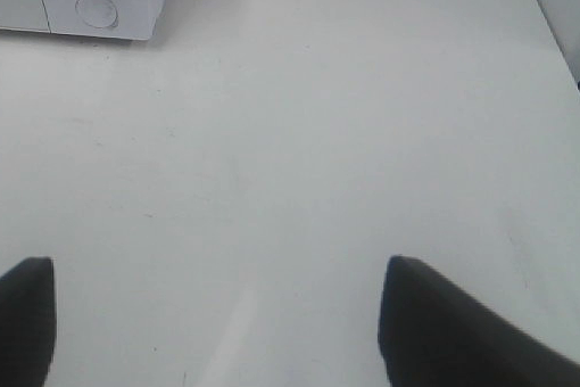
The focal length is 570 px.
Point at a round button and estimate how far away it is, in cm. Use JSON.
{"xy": [96, 9], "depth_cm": 49.7}
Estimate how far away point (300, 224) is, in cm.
41.7
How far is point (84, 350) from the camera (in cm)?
35.6
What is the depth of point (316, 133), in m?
0.47
